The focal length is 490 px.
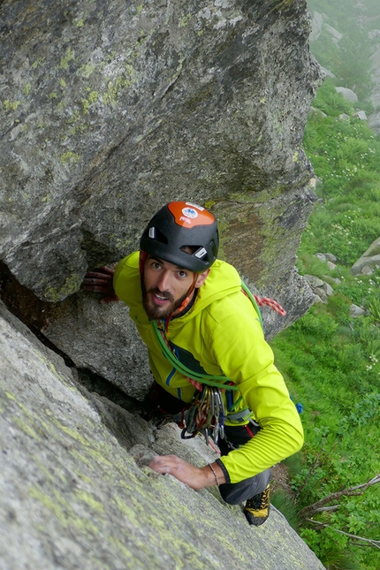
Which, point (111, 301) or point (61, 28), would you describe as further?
point (111, 301)

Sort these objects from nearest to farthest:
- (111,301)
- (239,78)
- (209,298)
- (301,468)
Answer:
(209,298), (239,78), (111,301), (301,468)

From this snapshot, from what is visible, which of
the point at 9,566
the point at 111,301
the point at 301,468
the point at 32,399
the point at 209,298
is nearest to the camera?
the point at 9,566

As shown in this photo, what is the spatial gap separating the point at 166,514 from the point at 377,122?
23.4 metres

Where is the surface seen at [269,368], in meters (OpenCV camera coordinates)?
(0.58, 0.60, 3.53)

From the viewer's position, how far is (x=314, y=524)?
688cm

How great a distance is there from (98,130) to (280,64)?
7.57 ft

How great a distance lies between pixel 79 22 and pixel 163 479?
3.03m

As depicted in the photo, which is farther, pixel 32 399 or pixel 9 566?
pixel 32 399

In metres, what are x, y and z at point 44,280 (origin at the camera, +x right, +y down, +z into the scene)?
(-1.38, -0.04, 4.61)

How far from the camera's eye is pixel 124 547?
81.0 inches

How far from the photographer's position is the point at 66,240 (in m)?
4.45

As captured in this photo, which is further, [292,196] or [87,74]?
[292,196]

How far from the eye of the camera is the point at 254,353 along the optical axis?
11.6ft

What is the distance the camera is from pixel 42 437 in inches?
89.1

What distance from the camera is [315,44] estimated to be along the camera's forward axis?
2666 cm

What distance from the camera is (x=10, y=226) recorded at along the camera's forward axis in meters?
3.52

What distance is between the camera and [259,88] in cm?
468

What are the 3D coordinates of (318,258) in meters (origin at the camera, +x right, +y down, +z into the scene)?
(3.76, -0.77, 14.20)

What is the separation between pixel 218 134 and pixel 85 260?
1828 mm

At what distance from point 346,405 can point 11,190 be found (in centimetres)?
877

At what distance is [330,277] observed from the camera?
45.1 ft

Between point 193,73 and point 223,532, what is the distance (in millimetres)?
3610
